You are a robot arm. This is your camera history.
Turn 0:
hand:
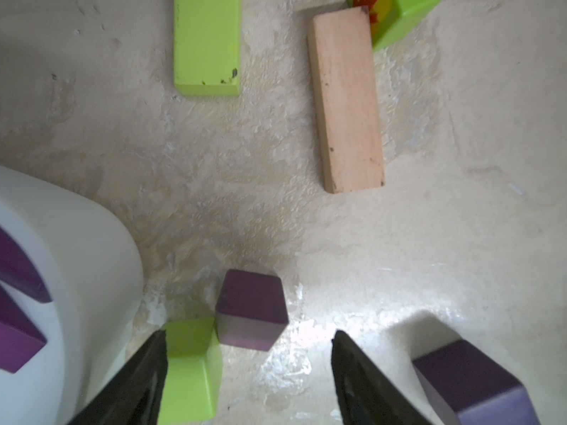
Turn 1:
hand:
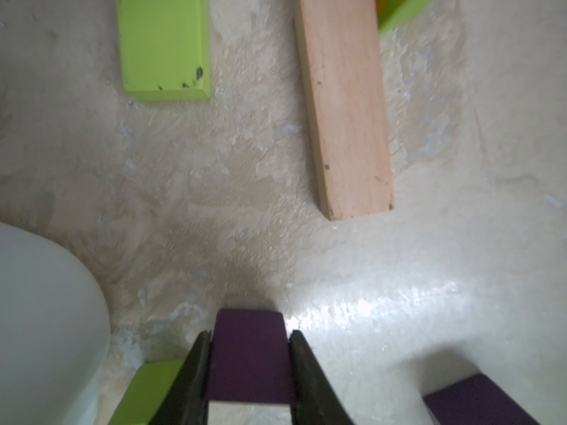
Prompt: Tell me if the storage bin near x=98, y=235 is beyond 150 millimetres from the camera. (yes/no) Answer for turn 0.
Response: No.

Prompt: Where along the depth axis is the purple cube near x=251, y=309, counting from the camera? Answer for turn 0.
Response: 99 millimetres.

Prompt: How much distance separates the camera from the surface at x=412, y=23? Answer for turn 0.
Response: 110 millimetres.

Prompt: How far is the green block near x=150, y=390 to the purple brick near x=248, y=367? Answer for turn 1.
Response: 54 millimetres.

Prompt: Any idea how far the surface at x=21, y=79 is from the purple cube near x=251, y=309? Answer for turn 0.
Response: 162 millimetres.

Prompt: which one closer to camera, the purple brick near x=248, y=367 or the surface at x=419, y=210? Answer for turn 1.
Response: The purple brick near x=248, y=367.

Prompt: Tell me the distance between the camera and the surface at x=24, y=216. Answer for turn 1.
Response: 93 millimetres.

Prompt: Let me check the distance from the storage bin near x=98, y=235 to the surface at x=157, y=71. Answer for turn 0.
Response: 82 millimetres.

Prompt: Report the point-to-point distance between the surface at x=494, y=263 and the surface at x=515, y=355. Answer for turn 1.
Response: 45 millimetres.

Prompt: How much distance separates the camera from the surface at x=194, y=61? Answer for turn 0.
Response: 101 millimetres.

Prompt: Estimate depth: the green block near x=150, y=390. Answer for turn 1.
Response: 97 millimetres.

